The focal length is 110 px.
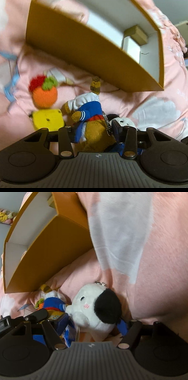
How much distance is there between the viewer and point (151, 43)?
28.2 centimetres

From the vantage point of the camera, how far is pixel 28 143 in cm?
6.3

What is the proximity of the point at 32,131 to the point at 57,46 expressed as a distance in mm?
140

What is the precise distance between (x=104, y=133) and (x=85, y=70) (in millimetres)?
141

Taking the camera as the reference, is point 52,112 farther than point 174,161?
Yes

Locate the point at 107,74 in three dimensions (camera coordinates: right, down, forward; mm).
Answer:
(28, -41, 223)

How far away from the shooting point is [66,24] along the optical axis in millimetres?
110

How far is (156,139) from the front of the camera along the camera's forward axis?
0.067m

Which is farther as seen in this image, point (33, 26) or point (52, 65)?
point (52, 65)

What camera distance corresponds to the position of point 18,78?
0.149m

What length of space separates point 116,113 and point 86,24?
0.682ft

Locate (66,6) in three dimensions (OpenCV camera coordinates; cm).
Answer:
(-5.5, -16.6, 14.8)

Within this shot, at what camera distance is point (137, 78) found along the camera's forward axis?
20.5 cm

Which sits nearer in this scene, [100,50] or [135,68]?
[100,50]

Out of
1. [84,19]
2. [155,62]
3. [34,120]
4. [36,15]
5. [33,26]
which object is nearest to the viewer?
[36,15]

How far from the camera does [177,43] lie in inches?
31.58

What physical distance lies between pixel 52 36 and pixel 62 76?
0.073m

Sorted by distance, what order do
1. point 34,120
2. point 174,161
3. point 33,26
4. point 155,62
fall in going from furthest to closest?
1. point 155,62
2. point 34,120
3. point 33,26
4. point 174,161

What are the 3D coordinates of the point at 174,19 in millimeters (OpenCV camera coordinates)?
(1420, -1351, 1161)

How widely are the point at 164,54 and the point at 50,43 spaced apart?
0.373 meters

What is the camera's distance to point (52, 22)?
10.6 centimetres

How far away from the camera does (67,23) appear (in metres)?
0.107

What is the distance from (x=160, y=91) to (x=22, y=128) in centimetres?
32.2
